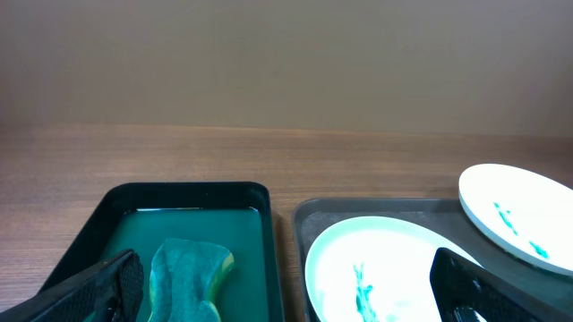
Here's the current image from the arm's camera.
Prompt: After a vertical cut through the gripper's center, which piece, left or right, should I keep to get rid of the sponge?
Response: right

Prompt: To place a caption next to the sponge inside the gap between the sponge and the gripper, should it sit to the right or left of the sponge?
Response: right

